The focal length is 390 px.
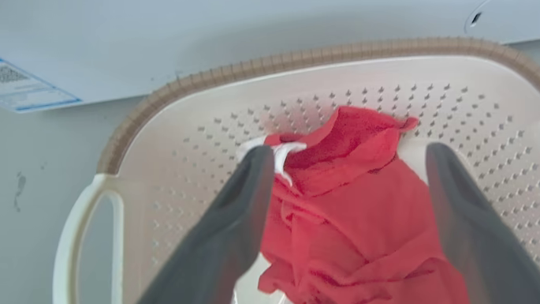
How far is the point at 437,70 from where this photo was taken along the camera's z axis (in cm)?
25.9

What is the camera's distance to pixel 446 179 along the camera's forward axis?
0.082 m

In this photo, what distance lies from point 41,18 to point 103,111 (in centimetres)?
17.9

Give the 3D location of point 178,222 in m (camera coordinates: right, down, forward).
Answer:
(-0.071, 0.056, 0.335)

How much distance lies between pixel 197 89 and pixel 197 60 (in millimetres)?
83

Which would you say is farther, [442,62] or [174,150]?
[174,150]

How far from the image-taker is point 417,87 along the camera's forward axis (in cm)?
28.2

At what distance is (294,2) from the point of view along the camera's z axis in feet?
0.904

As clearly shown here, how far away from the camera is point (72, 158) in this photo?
0.457 meters

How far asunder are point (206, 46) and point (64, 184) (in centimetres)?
23.2

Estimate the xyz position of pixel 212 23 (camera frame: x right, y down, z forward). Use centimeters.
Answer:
(-4.2, -9.6, 30.0)

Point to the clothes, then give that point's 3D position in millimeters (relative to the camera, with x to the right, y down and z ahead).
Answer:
[362,253], at (58, 65, 244)

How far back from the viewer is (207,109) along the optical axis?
299 mm

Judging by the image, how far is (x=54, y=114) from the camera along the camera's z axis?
0.471 metres

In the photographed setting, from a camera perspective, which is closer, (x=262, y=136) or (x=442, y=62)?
(x=442, y=62)

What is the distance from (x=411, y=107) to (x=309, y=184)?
0.357ft

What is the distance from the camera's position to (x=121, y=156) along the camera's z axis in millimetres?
272

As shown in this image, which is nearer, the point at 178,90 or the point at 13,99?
the point at 178,90
